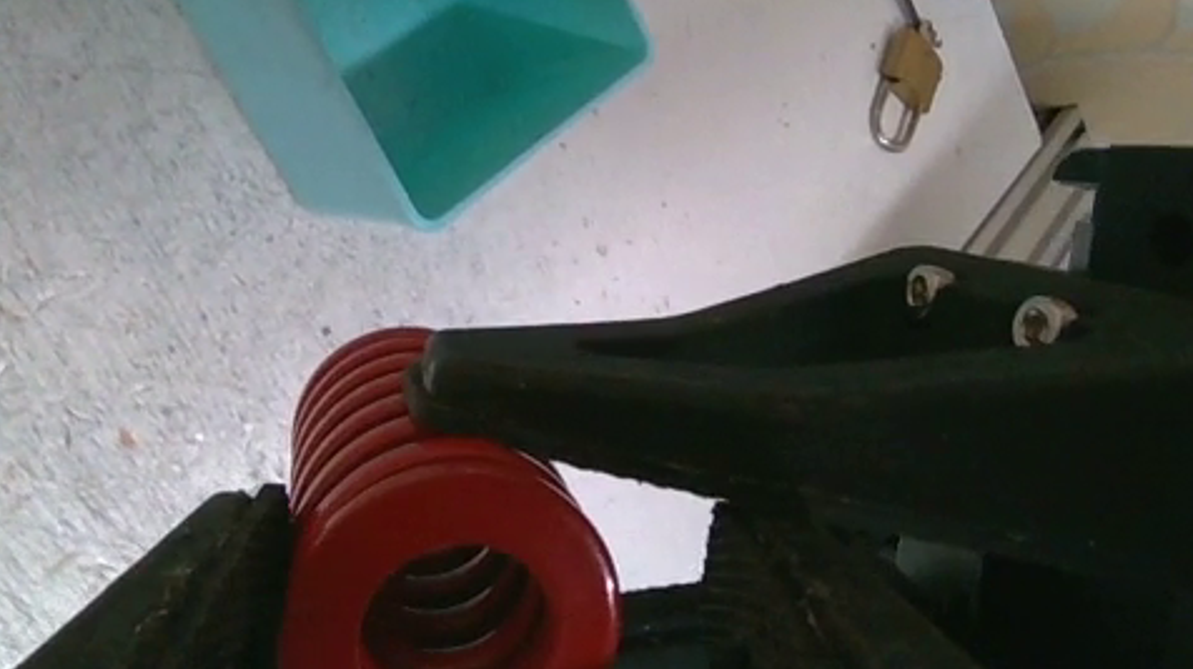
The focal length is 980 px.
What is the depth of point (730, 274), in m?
0.43
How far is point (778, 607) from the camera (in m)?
0.07
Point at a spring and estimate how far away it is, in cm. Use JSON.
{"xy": [452, 617], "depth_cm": 9.1}
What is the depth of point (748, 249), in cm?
44.0
